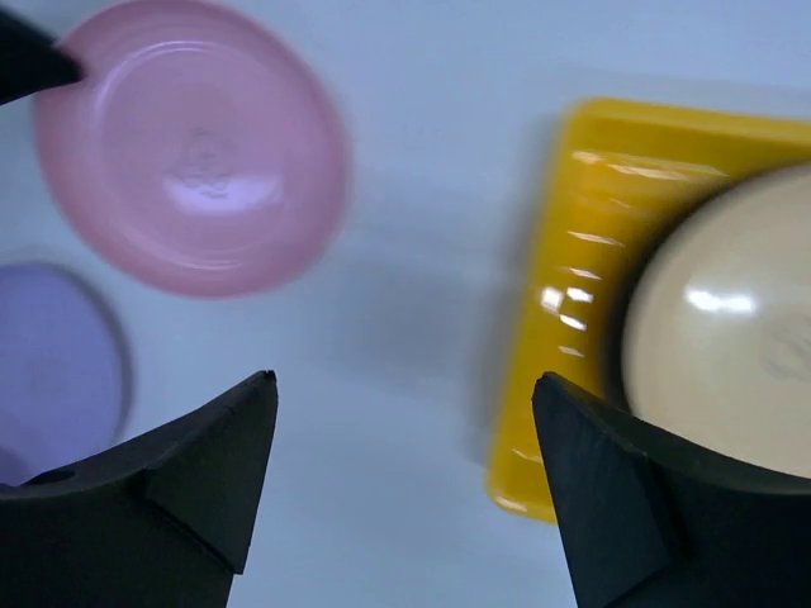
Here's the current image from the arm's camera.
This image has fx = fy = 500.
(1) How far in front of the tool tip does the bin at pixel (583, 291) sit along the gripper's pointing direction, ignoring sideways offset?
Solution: Still 14.1 centimetres.
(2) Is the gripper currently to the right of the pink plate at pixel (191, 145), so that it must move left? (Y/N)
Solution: Y
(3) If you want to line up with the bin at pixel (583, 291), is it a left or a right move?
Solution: My answer: right.
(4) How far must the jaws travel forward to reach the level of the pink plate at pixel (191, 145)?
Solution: It's 25.2 centimetres.
